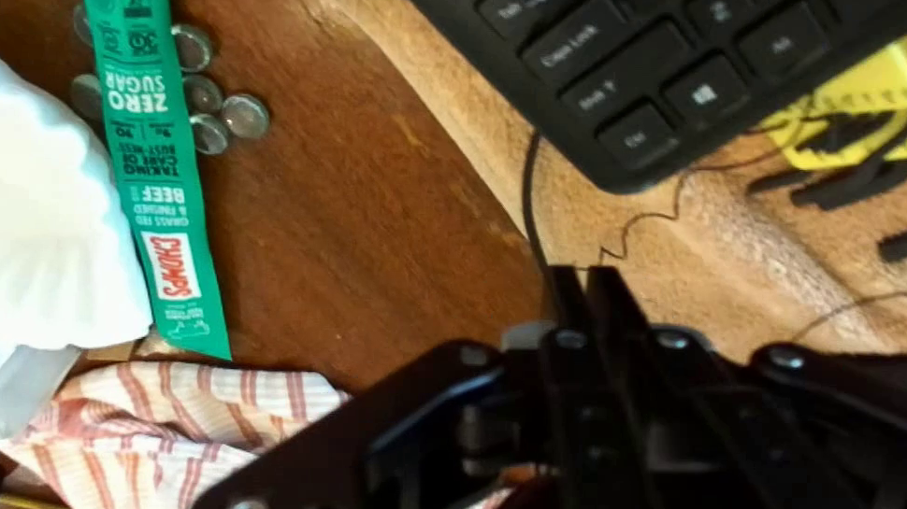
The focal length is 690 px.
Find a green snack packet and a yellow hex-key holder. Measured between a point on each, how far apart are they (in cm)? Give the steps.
Green snack packet: at (138, 115), depth ~ 26.7 cm
Yellow hex-key holder: at (906, 101), depth ~ 21.2 cm
Offset in the image plane ~ 26.2 cm
Depth offset = 26.7 - 21.2 = 5.5 cm
Straight-line distance = sqrt(offset in the image plane**2 + depth offset**2) = sqrt(26.2**2 + 5.5**2) = 26.8 cm
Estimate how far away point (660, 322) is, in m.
0.321
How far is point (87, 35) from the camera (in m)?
0.263
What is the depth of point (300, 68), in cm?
26.7
